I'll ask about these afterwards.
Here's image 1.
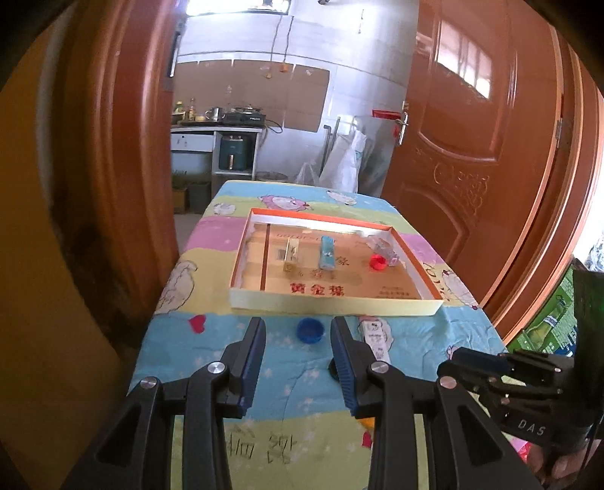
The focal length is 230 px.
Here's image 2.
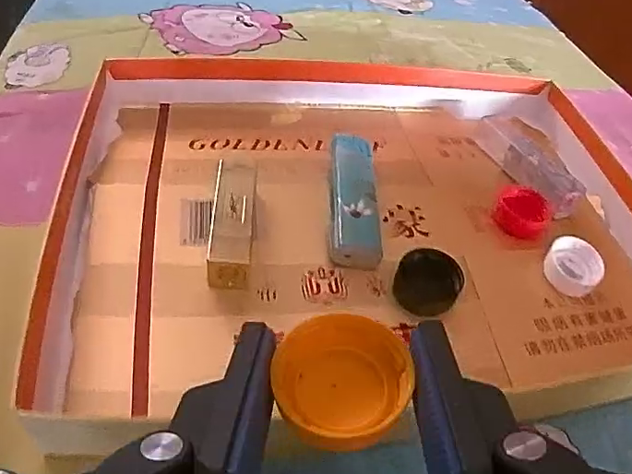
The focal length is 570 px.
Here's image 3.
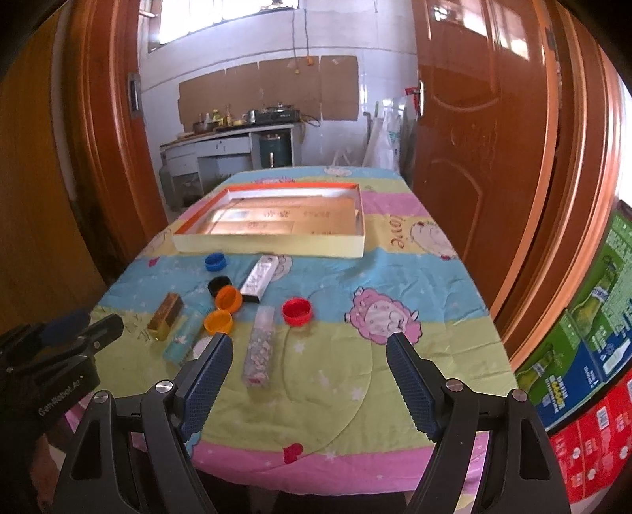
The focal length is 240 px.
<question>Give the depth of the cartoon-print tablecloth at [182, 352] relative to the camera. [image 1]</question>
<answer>About 0.205 metres.</answer>
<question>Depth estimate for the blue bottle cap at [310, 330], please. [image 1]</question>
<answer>About 0.257 metres.</answer>
